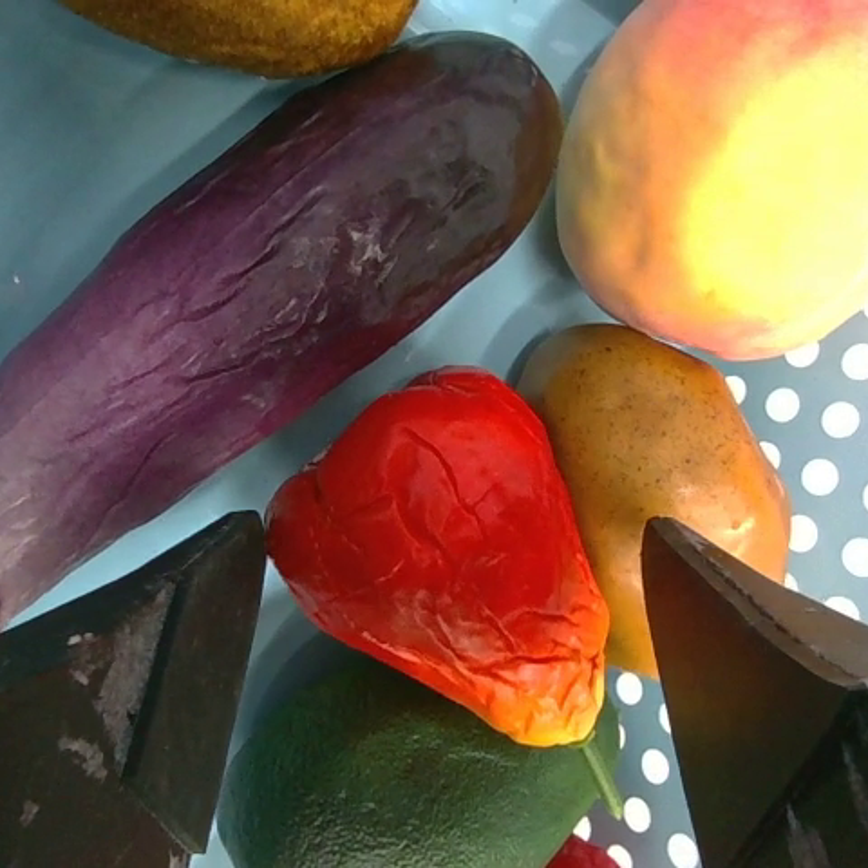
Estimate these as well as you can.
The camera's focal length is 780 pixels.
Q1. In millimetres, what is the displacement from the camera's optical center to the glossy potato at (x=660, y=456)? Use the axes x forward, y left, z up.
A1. 156, -43, -4

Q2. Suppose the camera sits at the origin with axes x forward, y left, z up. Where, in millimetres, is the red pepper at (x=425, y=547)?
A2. 128, 3, -18

